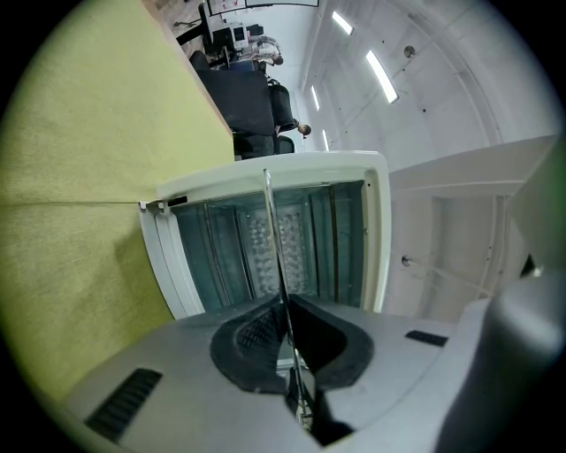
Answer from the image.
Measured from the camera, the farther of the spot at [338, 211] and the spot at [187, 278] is the spot at [338, 211].
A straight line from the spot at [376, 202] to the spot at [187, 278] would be 23 centimeters long.
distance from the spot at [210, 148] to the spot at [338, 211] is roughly 34 centimeters
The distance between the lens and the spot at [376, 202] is 12 centimeters.
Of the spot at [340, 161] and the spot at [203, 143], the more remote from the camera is the spot at [203, 143].
